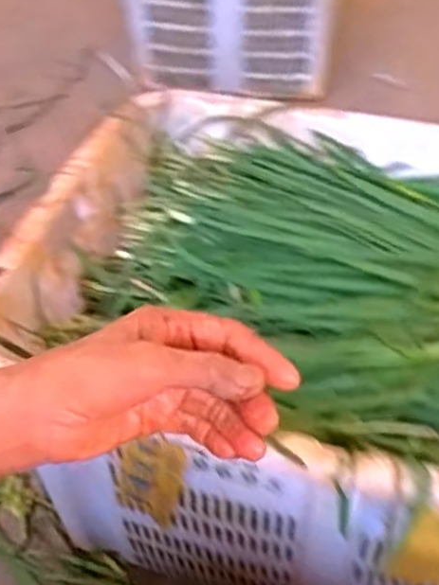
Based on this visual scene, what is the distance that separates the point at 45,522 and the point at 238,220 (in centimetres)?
44.3

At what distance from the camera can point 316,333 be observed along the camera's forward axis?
68.8 centimetres

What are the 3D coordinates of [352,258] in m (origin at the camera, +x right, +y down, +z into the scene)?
(0.133, -0.033, 0.727)

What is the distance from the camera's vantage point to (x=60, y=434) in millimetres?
349

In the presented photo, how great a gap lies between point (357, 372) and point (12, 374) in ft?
1.187

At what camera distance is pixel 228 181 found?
0.814 m

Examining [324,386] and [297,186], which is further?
[297,186]

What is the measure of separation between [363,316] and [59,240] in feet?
1.047

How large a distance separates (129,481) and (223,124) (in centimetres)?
45.4

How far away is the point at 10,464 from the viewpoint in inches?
13.81

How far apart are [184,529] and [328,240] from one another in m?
0.315

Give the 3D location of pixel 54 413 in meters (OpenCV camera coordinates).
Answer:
(-0.076, 0.056, 0.343)

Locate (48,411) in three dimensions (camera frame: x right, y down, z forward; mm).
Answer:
(-79, 55, 342)

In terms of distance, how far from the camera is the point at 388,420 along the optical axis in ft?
1.971

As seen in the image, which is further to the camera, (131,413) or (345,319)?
(345,319)

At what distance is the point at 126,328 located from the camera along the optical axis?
36.7 centimetres

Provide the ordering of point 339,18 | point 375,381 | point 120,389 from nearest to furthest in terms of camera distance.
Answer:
point 120,389 < point 375,381 < point 339,18

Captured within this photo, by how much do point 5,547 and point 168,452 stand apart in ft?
1.312

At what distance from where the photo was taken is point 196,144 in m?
0.915

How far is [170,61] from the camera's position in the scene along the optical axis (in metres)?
1.577

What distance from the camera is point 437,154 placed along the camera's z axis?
0.861 meters

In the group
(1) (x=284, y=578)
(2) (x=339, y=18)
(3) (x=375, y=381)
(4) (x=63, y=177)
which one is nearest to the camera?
(3) (x=375, y=381)

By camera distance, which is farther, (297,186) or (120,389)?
(297,186)
